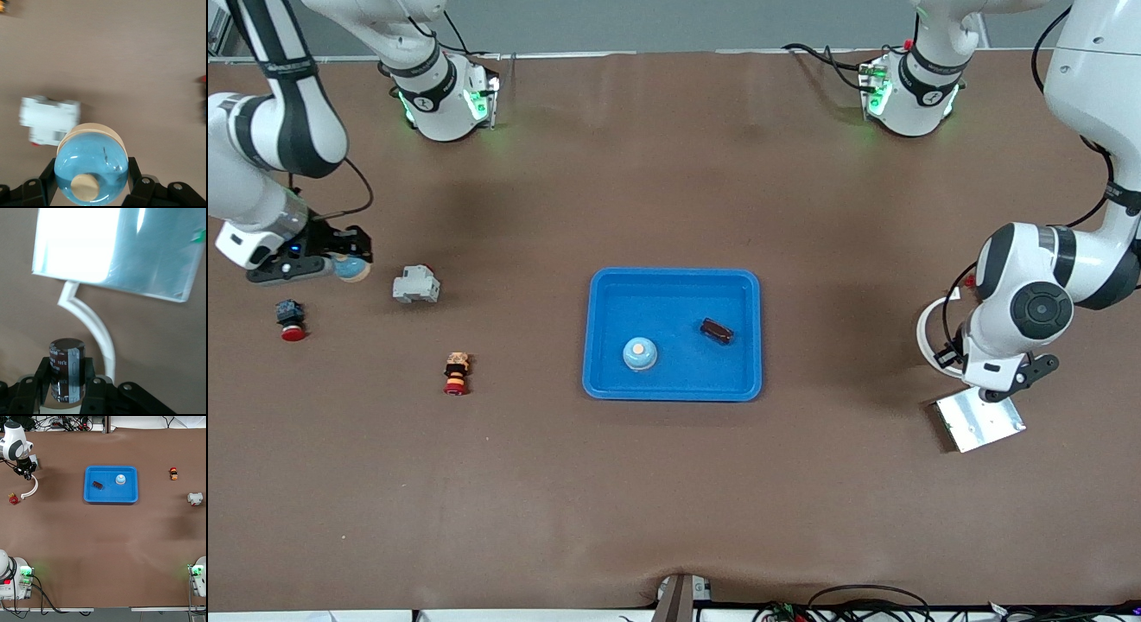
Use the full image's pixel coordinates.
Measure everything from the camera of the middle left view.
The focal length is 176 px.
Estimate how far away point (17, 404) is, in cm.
8.7
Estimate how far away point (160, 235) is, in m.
0.129
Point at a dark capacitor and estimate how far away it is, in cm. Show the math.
Position in the image: (67, 368)
Opposite edges: (67, 338), (67, 402)
Size in pixels = 402 − 338 = 64 px
True size ≈ 5.3 cm
Depth = focal length × true size / size in pixels = 176 × 5.3 / 64 = 14.6 cm
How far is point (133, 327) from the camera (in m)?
0.184
